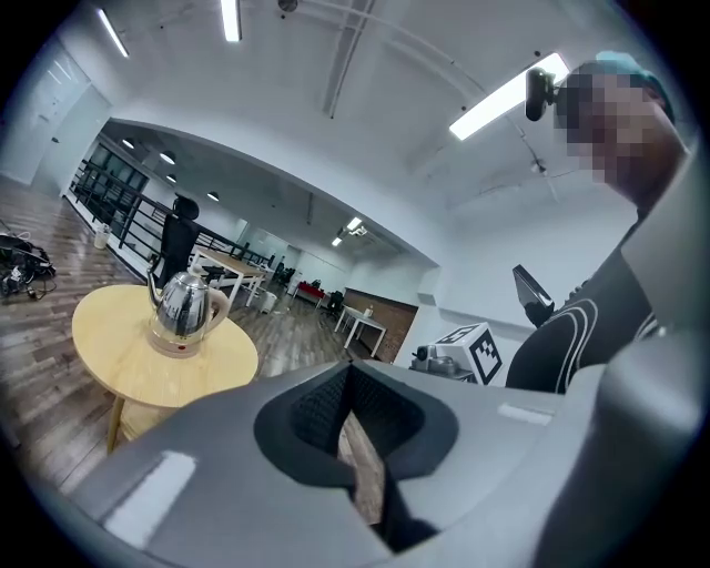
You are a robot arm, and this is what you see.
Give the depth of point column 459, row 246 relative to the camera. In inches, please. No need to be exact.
roughly 103 inches
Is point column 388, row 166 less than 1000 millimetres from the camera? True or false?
false
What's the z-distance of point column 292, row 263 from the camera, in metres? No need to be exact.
roughly 5.48 metres
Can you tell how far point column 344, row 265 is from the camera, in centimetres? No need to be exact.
roughly 576 centimetres
